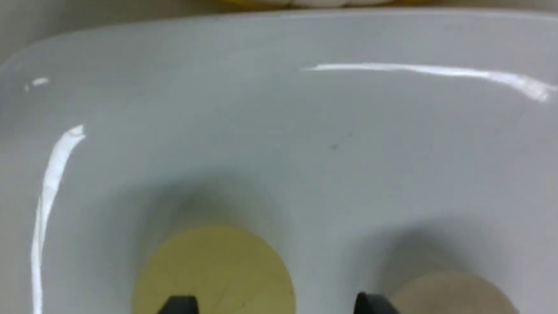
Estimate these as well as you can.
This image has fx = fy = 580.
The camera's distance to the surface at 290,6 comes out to 20.0 cm.
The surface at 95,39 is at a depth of 19.2 cm.
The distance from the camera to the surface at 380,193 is 22.2 cm.
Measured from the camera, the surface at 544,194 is 23.3 cm away.
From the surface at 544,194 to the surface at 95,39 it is 17.9 cm.
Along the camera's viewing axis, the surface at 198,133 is 20.9 cm out.
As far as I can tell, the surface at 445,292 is 19.8 cm from the camera.
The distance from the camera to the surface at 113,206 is 20.6 cm.
